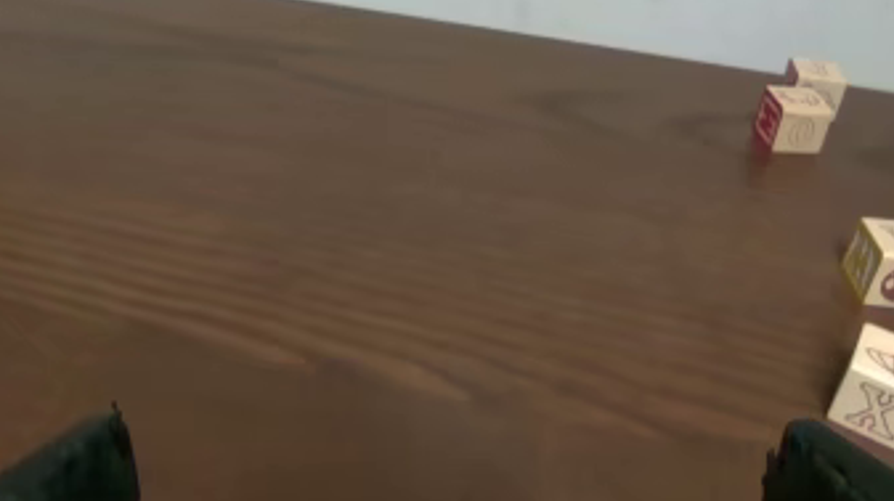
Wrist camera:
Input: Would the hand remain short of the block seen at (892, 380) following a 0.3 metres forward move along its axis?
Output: no
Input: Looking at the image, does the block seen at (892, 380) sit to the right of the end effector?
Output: yes
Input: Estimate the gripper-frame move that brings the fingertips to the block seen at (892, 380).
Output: right: 0.157 metres; down: 0.134 metres; forward: 0.170 metres
